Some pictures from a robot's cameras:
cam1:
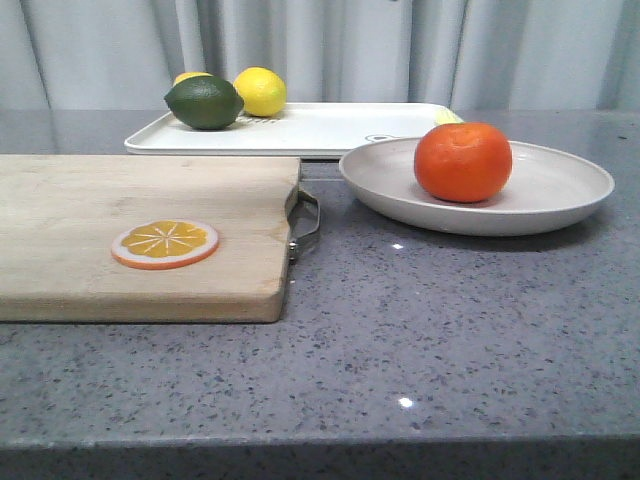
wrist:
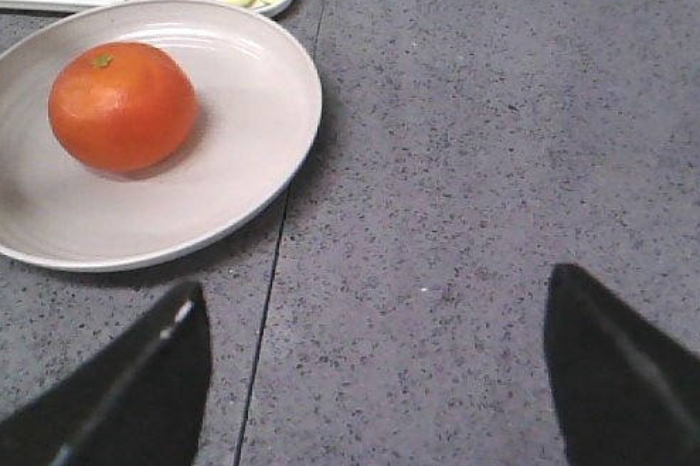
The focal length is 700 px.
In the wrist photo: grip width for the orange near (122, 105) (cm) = 7.2
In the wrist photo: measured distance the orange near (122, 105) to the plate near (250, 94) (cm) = 8.5
